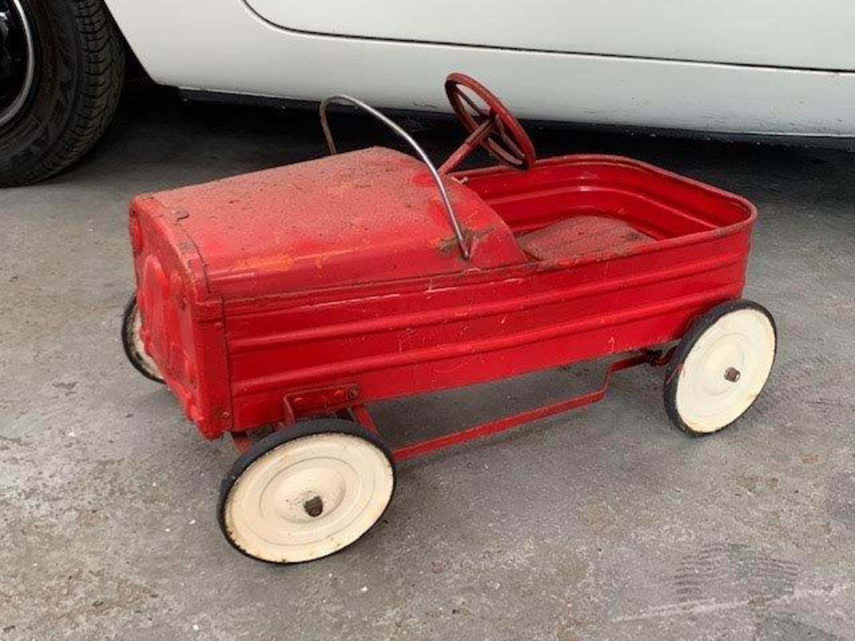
From the image, the width of the red pedal car is estimated at 0.4 m.
The Euclidean distance from the black rubber tire near column 288, row 438 to the pedal car hood near column 330, row 225 measures 0.3 m.
Looking through the camera, the curved metal rod is about 1.8 m away.
The estimated width of the black rubber tire near column 288, row 438 is 0.2 m.
